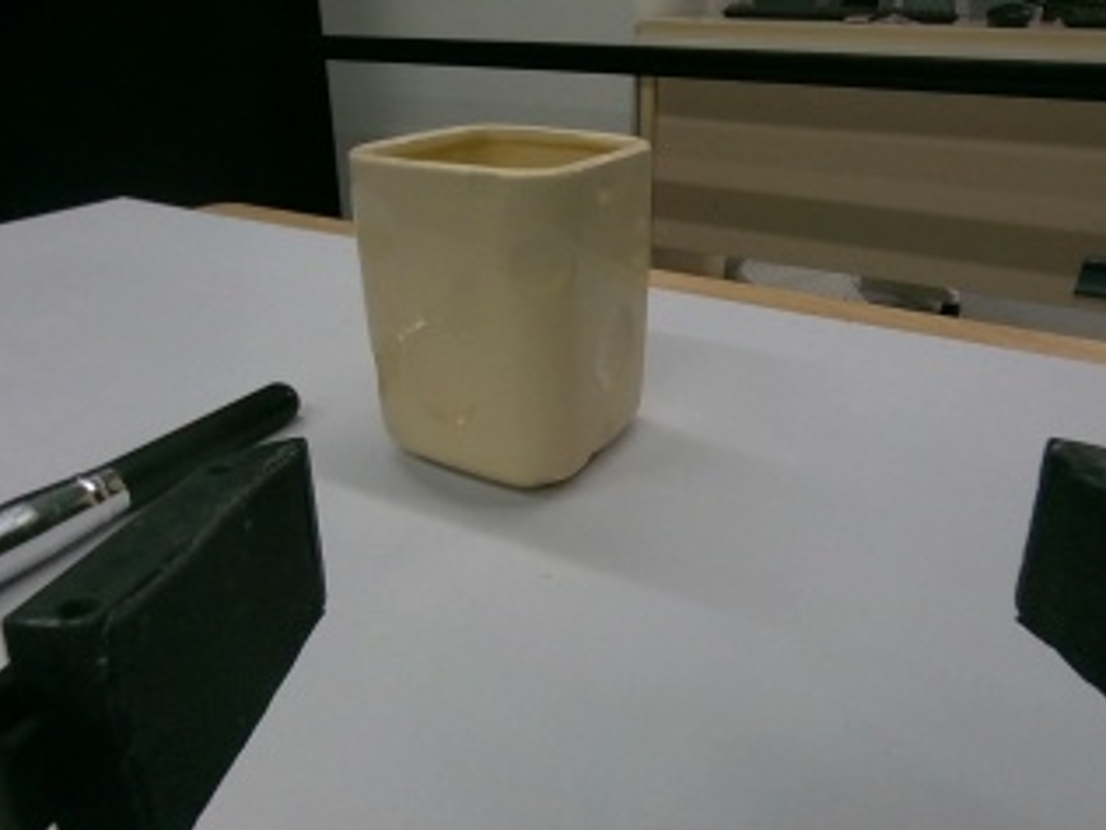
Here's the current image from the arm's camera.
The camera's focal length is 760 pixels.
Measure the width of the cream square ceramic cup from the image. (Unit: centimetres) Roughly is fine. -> 10 centimeters
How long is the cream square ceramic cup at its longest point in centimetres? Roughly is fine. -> 13 centimeters
